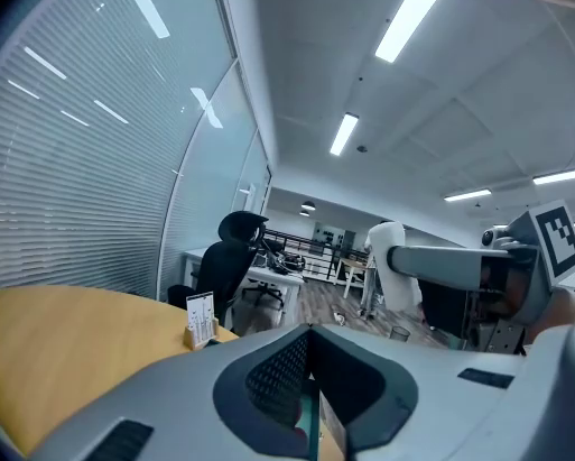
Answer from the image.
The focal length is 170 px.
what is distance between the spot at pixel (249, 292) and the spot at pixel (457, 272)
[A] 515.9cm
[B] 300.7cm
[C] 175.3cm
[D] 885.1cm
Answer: B
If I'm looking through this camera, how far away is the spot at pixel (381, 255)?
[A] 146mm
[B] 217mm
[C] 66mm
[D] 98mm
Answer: A
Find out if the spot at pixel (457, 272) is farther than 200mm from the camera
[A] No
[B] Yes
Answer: A
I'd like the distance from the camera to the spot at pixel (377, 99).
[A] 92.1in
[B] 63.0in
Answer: A
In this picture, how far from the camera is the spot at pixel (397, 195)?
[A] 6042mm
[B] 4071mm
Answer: B
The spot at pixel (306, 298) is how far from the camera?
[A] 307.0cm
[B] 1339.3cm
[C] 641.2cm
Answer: A
